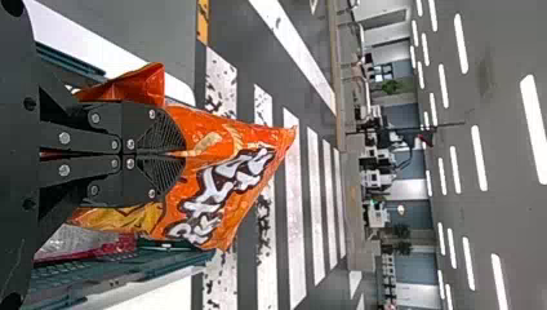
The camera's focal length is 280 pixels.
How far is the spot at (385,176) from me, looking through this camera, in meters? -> Around 9.31m
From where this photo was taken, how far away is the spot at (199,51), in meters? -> Around 1.92m
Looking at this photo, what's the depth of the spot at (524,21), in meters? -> Around 3.31m
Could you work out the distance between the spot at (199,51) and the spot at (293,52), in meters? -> Around 2.25m
